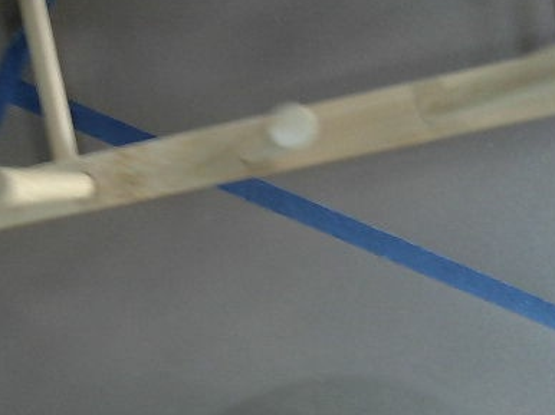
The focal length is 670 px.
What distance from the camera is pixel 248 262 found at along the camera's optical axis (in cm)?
27.4

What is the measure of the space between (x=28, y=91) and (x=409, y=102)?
144mm

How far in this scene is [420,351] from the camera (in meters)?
0.29

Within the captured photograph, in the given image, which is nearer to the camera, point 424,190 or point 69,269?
point 69,269

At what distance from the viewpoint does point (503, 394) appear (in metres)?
0.30

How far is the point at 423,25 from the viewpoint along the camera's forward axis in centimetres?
28.7

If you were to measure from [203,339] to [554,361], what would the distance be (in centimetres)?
15.4

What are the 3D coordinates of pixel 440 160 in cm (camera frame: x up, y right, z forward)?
(1.9, 6.7, 28.9)

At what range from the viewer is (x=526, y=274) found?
0.979 feet

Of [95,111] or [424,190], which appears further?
[424,190]

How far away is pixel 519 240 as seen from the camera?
29.8 cm

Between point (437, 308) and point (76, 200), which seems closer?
point (76, 200)

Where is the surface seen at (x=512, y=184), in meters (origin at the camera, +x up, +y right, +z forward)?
(0.009, 0.099, 0.296)

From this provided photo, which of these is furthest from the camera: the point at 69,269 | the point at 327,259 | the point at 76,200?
the point at 327,259

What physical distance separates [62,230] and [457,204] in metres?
0.16

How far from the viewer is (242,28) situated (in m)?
0.27

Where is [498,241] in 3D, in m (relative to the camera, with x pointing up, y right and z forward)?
(-0.015, 0.093, 0.296)

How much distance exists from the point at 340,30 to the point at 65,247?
141 mm

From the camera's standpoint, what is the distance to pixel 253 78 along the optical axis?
0.27 meters

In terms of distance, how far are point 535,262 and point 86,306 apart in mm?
191

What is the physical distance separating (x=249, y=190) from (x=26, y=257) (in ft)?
0.31

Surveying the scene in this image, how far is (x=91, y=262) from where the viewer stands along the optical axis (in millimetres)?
261

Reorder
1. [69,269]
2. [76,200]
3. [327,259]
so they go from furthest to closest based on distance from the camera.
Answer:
1. [327,259]
2. [69,269]
3. [76,200]
